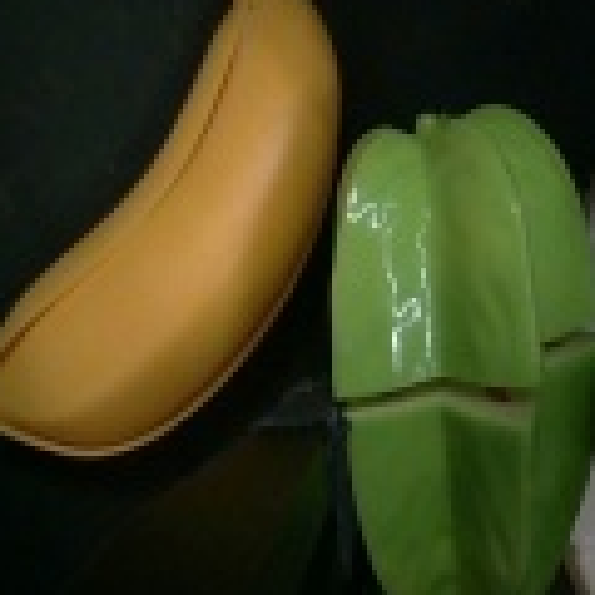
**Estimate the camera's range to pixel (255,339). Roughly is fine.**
About 16 centimeters

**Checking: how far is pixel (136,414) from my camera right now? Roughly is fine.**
About 15 centimeters

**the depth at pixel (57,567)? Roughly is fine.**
About 17 centimeters

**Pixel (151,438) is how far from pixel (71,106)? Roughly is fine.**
About 5 centimeters

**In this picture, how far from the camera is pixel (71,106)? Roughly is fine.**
About 17 centimeters

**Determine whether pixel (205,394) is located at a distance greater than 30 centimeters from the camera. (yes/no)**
No

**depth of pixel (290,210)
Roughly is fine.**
About 15 centimeters

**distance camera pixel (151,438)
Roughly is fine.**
About 15 centimeters

